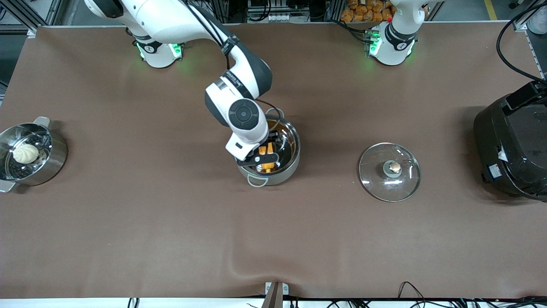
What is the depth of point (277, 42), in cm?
130.3
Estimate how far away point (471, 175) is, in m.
1.083
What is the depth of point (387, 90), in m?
1.215
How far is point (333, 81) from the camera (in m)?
1.236
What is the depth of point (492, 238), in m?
0.999
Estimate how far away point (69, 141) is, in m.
1.166
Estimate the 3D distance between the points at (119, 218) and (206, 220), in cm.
32.8
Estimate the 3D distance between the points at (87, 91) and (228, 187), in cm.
77.9
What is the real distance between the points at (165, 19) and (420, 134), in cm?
101.2
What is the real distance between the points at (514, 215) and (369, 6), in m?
1.714
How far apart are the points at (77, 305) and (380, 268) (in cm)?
104.9
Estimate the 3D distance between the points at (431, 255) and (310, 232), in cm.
42.6
